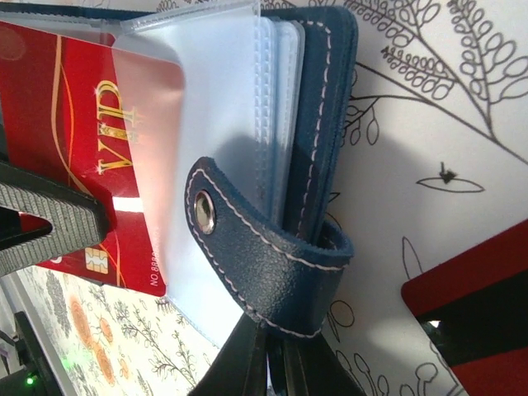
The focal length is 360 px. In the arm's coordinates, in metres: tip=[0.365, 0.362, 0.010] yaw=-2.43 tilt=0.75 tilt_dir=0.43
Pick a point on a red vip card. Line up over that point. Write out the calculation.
Red vip card: pixel (78, 115)
Spot straight below the gripper: (290, 320)
Error right in the picture ≈ -0.064 m
Error up in the picture ≈ 0.056 m
Picture right, in the arm's axes = (cos(yaw), sin(yaw)) = (cos(-2.43), sin(-2.43)) = (-0.757, -0.653)
Picture up, in the arm's axes = (-sin(yaw), cos(yaw)) = (0.653, -0.757)
Move = error right · picture right + error up · picture up = -0.064 · (-0.757, -0.653) + 0.056 · (0.653, -0.757) = (0.085, -0.001) m
New position = tip + move = (0.365, 0.362) + (0.085, -0.001) = (0.450, 0.361) m
Length of the move = √(0.085² + (-0.001)²) = 0.085 m
Lined up already (within 0.02 m)? 0.085 ≥ 0.02, so no
